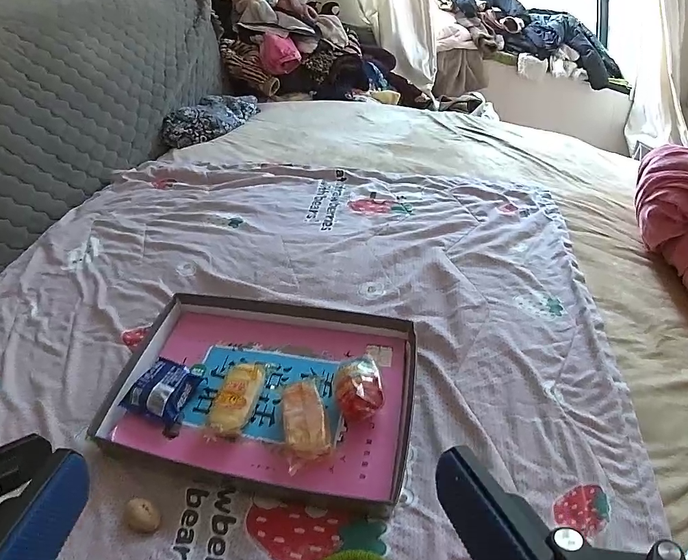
distance camera to the spot at pixel (391, 131):
125.7 cm
distance camera to the spot at pixel (153, 454):
33.0 cm
distance camera to the spot at pixel (396, 421):
40.9 cm
distance camera to the spot at pixel (113, 326):
50.4 cm
distance camera to the spot at pixel (220, 215):
73.4 cm
distance camera to the spot at pixel (292, 308):
51.2 cm
